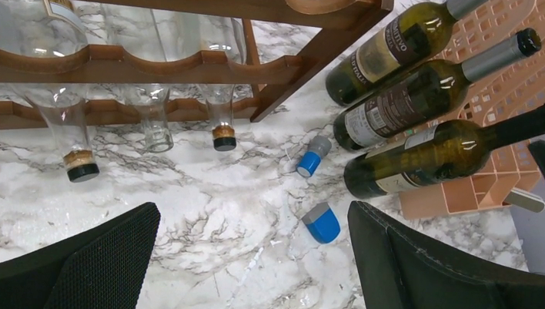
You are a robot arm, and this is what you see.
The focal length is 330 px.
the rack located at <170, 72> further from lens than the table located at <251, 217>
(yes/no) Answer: No.
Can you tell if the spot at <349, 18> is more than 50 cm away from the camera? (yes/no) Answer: No.
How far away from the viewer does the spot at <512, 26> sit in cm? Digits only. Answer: 44.7
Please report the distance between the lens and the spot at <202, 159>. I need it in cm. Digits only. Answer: 45.0
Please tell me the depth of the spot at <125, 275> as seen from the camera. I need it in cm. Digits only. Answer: 11.0
